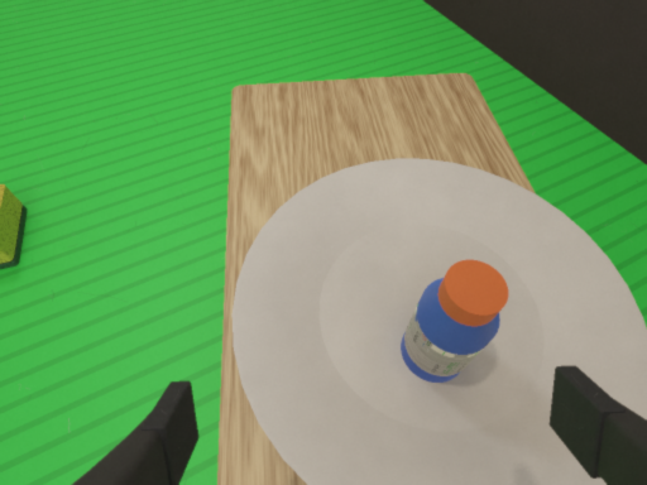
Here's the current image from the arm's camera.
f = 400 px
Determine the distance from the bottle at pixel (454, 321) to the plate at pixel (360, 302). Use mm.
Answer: 96 mm.
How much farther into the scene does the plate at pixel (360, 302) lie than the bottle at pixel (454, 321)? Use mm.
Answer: 89 mm.
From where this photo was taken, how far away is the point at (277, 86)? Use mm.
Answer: 435 mm.
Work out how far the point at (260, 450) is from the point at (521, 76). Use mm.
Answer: 462 mm.
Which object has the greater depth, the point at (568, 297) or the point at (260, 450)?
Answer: The point at (568, 297).
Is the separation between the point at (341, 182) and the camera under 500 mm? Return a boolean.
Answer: True
